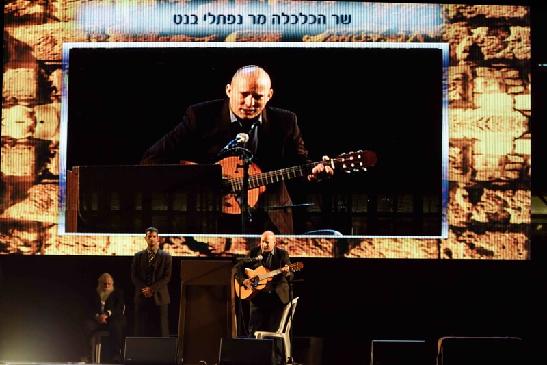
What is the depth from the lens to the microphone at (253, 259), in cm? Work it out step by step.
Edge pixels: (244, 261), (262, 257)
Real span across the view: about 17.4 cm
Span in pixels = sqrt((262 - 244)^2 + (261 - 257)^2) = 18 px
Focal length: about 1530 px
Depth = focal length * real span / span in pixels = 1530 * 17.4 / 18 = 1479.0 cm
